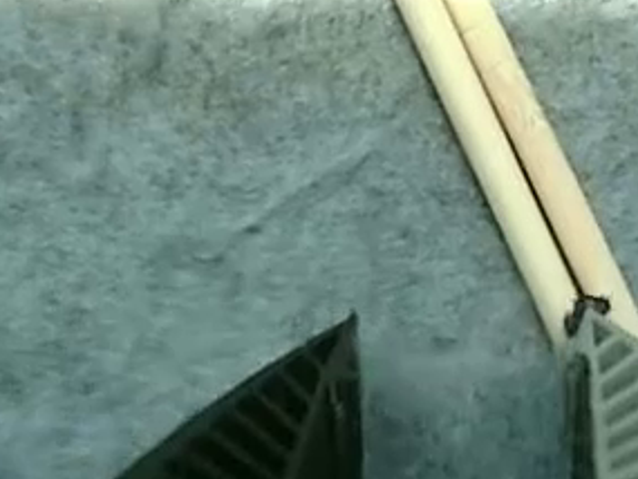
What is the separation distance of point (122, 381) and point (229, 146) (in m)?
0.035

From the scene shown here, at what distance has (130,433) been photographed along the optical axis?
14.3cm

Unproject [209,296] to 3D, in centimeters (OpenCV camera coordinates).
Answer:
(-1.5, 0.8, 14.0)

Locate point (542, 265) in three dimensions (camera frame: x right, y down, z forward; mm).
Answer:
(30, 4, 135)

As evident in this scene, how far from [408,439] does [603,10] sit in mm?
65

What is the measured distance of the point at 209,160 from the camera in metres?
0.138

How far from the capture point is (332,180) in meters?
0.137

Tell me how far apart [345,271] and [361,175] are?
1.3cm

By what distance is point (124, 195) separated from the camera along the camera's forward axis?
13.9cm

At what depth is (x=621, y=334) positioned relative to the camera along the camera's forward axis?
114mm

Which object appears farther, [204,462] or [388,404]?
[388,404]

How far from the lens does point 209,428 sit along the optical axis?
0.109m

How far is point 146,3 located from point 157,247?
33mm

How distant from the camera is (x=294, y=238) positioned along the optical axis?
0.139 metres

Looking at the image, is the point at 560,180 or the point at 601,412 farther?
the point at 560,180

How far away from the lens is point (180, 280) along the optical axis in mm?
140

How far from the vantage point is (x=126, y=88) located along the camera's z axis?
5.42 inches

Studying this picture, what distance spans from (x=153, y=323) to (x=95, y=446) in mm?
19

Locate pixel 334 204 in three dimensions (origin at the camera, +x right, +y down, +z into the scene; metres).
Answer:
(0.002, -0.005, 0.138)

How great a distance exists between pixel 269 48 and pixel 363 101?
14 mm

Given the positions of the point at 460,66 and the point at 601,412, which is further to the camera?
the point at 460,66
